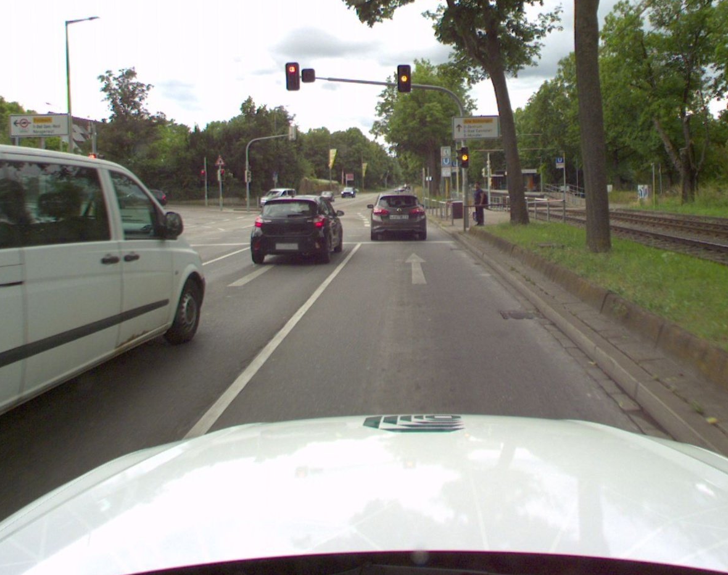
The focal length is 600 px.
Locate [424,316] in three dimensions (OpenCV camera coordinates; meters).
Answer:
(0.76, 0.32, 7.35)

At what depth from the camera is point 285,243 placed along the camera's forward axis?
12.8 metres

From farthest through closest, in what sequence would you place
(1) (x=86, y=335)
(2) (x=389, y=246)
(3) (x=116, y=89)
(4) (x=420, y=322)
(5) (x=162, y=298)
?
(3) (x=116, y=89), (2) (x=389, y=246), (4) (x=420, y=322), (5) (x=162, y=298), (1) (x=86, y=335)

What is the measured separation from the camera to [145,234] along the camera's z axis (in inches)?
222

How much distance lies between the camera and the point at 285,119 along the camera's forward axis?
7042cm

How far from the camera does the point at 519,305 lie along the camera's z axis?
7884 millimetres

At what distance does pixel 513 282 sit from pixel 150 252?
5895 millimetres

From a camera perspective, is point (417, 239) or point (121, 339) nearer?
point (121, 339)

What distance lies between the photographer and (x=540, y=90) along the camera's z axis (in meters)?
60.7

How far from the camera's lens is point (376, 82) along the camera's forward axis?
2226 cm

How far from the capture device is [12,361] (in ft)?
12.1

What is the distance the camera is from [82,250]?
4346 millimetres

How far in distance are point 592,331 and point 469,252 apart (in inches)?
357

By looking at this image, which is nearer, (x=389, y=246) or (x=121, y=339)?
(x=121, y=339)

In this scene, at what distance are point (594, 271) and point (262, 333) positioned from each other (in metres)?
4.41

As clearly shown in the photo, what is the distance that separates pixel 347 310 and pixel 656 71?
34.3 metres

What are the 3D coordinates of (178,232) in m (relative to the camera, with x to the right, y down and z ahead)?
(-1.74, -0.54, 5.79)

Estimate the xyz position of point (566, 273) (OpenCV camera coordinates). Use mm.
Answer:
(2816, -205, 8170)

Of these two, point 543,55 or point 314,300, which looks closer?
point 314,300

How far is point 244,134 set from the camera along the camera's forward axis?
59.7 m

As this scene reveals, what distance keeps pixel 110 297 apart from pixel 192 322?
1.88 metres

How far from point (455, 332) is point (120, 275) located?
3383 millimetres

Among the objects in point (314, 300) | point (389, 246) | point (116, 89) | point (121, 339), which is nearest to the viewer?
point (121, 339)
